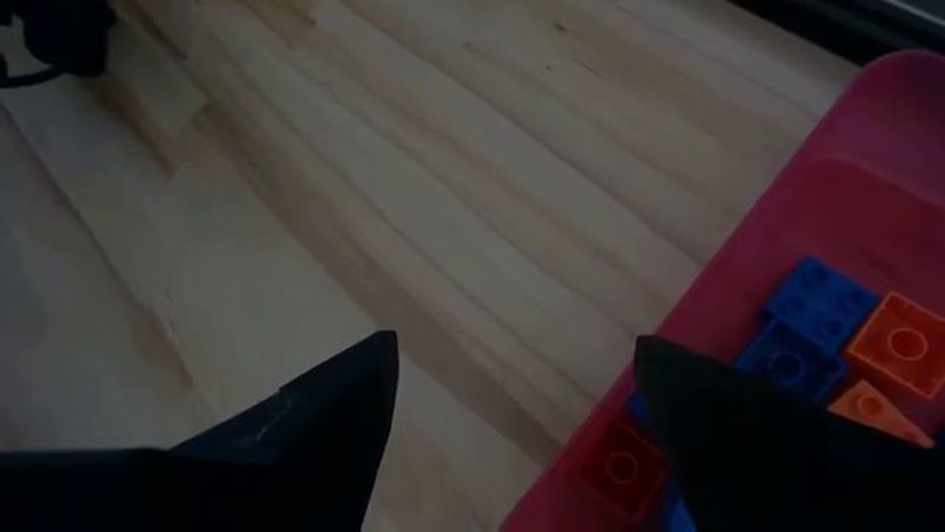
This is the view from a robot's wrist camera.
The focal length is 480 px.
Q1. relative position of the red tray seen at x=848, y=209 wrt fingertips in gripper coords
Measure in mm. No need to be exact. Just the number. Count right and down and forward as positive.
A1. +169, -1, +131

Q2. Quick one: gripper-relative move to the orange brick seen at x=861, y=405, all three components (mm)? No need to be exact. Just the number. Use signs: + is right and down and forward.
A2. +145, +64, +66

Q3. Still short of the small red studded plastic brick seen at x=622, y=473 after the jaws advance 140 mm straight ahead?
A3. No.

Q4. In the direction the gripper is pointing, how far off is the small blue studded brick seen at x=821, y=303 (mm)? No need to be exact. Just the number.
A4. 93

Q5. Please tell me how far I should go up or down in the gripper frame to center on the small red studded plastic brick seen at x=622, y=473. Measure in mm. No need to be exact. Just the number. Use signs: + is down.
A5. +108

